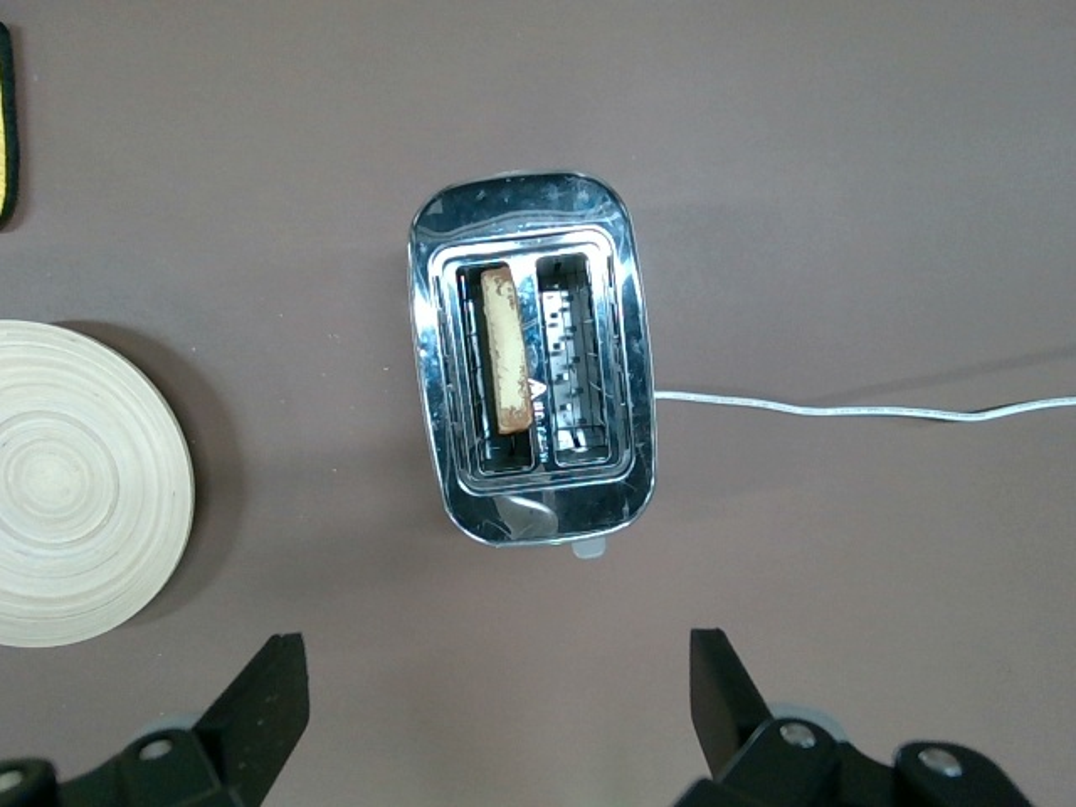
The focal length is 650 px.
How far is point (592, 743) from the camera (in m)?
0.653
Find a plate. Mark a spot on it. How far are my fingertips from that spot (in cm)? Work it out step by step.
Where the fingertips would meet: pixel (499, 643), depth ≈ 16.4 cm
Plate: pixel (94, 458), depth ≈ 60.5 cm
Forward = object depth - fingertip depth = 60.5 - 16.4 = 44.1 cm
Right of the fingertips ≈ -40.9 cm
Down from the fingertips ≈ -1.1 cm
Straight-line distance = √(forward² + right² + down²) = √(44.1² + (-40.9)² + (-1.1)²) = 60.2 cm
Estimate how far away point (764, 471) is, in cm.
62.1
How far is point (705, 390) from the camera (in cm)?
61.3
